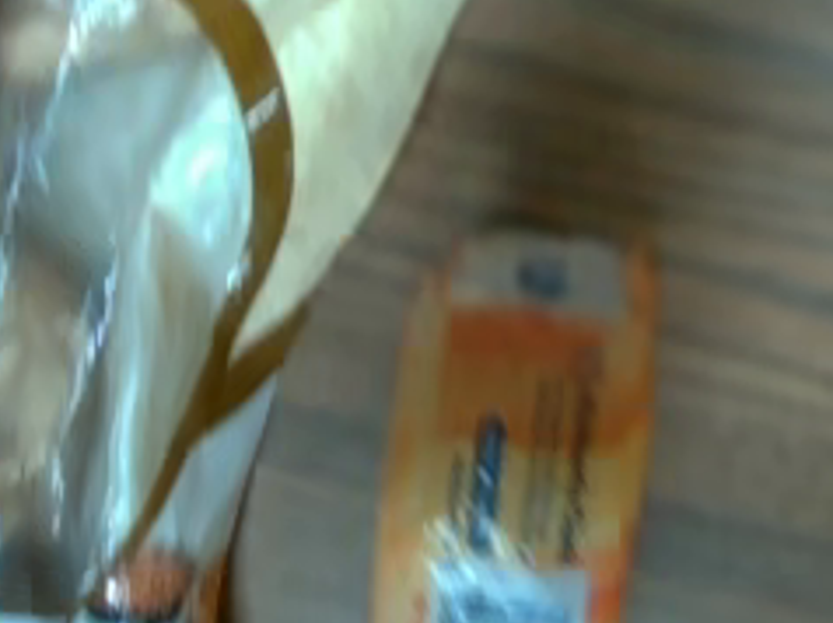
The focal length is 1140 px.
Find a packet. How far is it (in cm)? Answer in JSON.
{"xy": [526, 376], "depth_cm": 11.0}
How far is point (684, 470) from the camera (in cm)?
16.2
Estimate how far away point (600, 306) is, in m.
0.113
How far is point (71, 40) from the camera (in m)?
0.138
